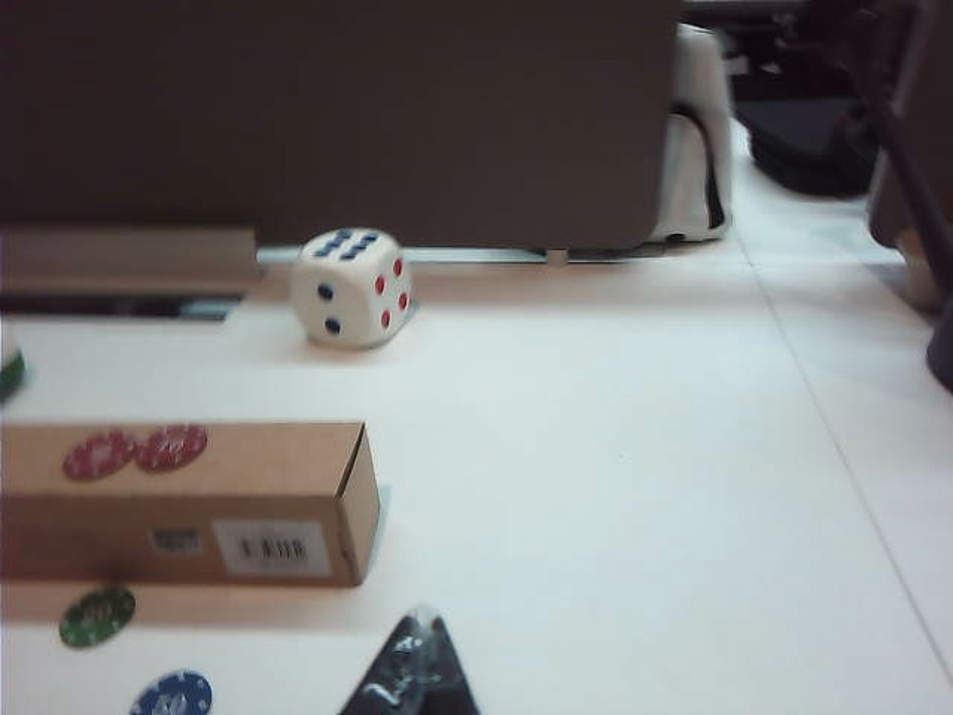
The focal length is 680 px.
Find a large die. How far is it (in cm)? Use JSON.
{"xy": [353, 288], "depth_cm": 56.7}
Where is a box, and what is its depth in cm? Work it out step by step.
Position in the image: (180, 514)
Edge pixels: (189, 423), (189, 584)
Size in pixels = 584 − 423 = 161 px
Real size ≈ 9.2 cm
Distance from the camera = focal length × real size ÷ size in pixels = 680 × 9.2 ÷ 161 = 38.9 cm
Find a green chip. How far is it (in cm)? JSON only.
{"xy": [97, 614], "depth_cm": 37.8}
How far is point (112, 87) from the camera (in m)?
0.68
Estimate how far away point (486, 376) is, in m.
0.56
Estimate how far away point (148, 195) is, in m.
0.74
